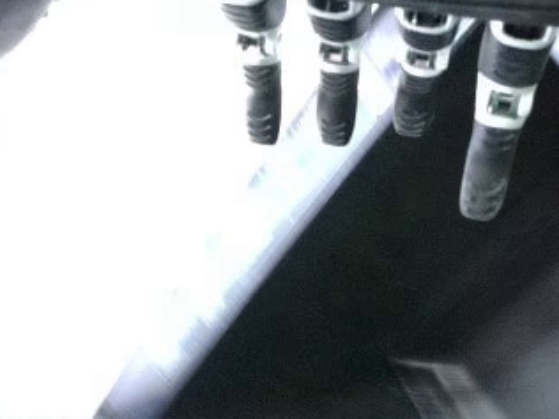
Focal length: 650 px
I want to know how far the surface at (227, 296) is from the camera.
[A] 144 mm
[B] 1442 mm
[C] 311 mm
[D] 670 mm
[C]
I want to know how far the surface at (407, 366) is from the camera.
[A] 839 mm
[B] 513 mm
[B]
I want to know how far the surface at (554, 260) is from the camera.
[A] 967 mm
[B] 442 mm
[B]
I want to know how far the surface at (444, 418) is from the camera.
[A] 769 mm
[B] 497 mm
[B]
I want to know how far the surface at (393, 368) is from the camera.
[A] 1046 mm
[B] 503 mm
[B]
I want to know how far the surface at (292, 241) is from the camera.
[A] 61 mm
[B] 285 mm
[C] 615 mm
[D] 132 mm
[B]
